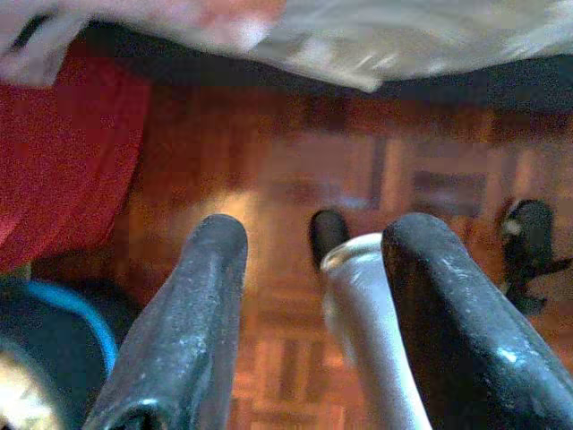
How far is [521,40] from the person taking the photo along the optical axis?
0.302 metres

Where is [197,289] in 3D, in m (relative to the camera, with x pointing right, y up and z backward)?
(-0.016, -0.013, -0.065)

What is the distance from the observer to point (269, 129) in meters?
0.671

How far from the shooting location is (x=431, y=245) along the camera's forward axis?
0.264 feet

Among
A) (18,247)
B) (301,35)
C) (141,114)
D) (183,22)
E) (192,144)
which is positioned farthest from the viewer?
(192,144)

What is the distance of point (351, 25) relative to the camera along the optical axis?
31.6cm

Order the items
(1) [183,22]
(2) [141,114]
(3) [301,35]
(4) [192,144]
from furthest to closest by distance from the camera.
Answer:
(4) [192,144] → (2) [141,114] → (3) [301,35] → (1) [183,22]

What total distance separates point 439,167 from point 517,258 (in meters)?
0.214

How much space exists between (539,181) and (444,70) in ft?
1.315

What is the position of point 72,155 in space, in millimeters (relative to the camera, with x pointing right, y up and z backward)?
(-278, 79, -470)

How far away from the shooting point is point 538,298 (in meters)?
0.643

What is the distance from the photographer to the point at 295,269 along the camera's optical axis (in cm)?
68.7

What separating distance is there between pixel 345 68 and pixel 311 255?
0.374 meters

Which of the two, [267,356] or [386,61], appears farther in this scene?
[267,356]

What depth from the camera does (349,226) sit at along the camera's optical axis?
2.214 feet

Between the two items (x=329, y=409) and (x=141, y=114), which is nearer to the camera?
(x=141, y=114)

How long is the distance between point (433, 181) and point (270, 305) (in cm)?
38.2

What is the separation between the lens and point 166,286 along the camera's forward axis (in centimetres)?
6.8

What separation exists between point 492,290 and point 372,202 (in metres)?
0.615

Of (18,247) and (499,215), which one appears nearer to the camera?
(18,247)

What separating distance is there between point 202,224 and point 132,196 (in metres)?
0.675

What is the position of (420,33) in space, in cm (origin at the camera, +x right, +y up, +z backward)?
(11.9, 16.1, -31.6)

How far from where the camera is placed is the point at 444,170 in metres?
0.649
